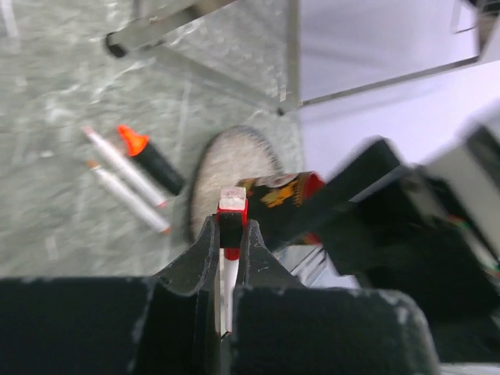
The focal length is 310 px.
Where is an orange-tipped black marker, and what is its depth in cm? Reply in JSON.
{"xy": [143, 151], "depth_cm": 30.5}
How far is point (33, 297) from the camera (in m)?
0.033
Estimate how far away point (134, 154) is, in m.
0.300
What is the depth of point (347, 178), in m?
0.164
